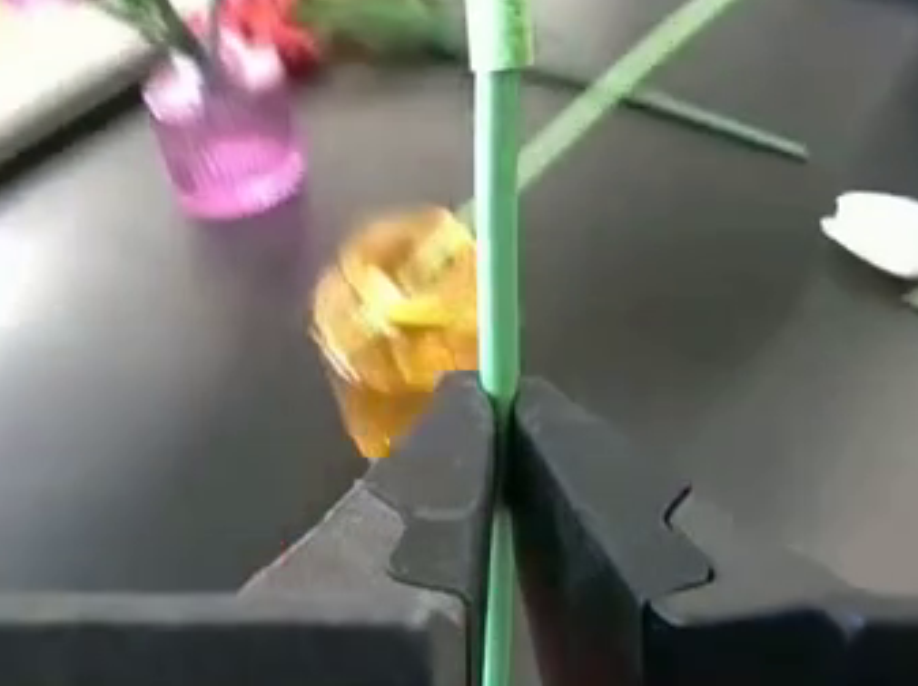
(1) If the yellow vase at x=396, y=292 had been mistakenly moved to exactly where the purple vase at x=222, y=115 is, which way would it need to go back in the image, left or right?
Solution: right
(2) Suppose the picture is reflected across a vertical line. Would the purple vase at x=222, y=115 then sit to the left or right of the yellow vase at x=396, y=292?
Solution: right
(3) Suppose the image is a map with north at the bottom. Is the purple vase at x=222, y=115 north of the yellow vase at x=396, y=292?
Solution: no
